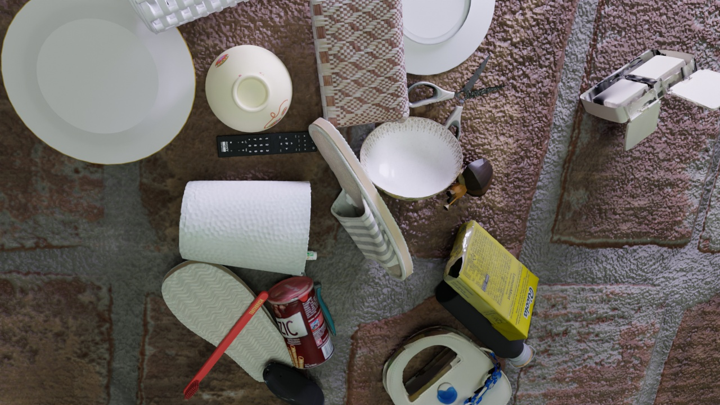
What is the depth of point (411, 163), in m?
0.72
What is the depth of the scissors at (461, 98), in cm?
78.1
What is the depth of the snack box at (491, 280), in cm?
83.4
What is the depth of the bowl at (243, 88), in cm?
67.9
